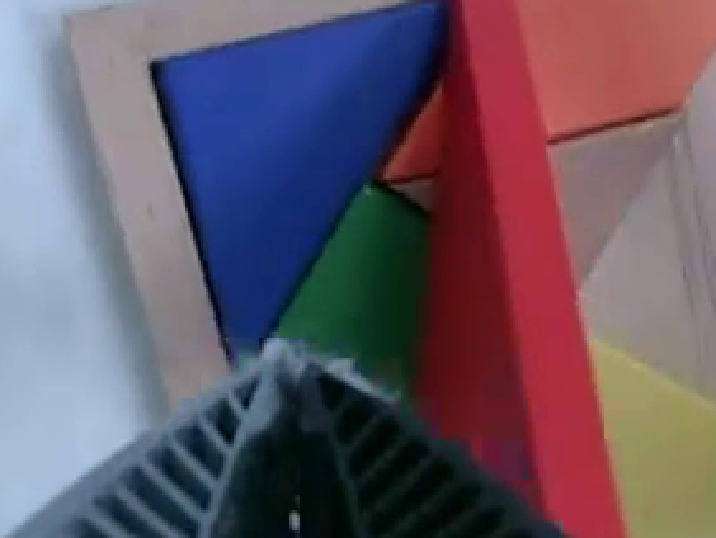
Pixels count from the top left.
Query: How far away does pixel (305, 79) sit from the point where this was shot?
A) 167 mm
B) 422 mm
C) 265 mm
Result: A) 167 mm
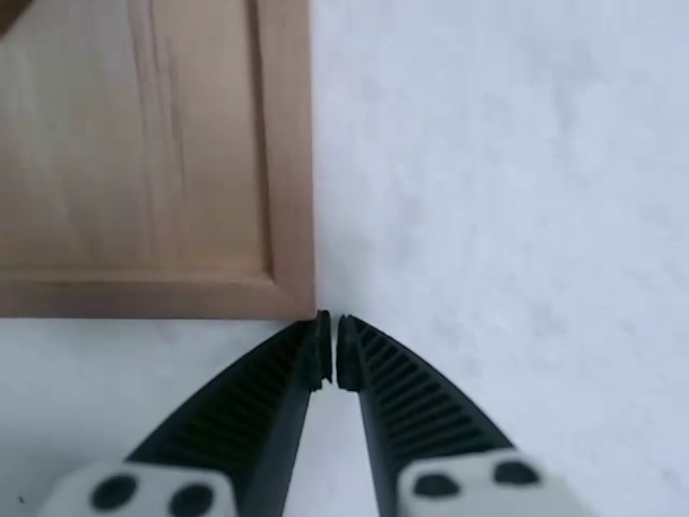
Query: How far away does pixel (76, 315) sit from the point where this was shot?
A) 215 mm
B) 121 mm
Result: B) 121 mm
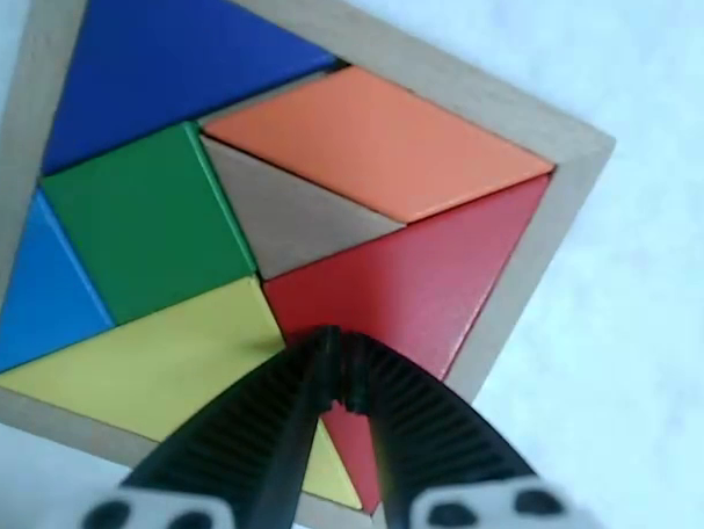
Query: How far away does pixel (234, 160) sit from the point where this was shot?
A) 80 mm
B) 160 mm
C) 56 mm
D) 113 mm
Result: D) 113 mm
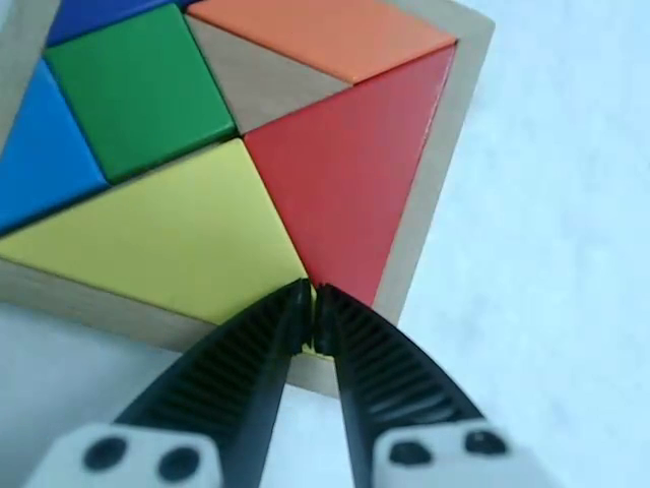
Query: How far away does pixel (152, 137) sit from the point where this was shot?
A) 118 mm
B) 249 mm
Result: A) 118 mm
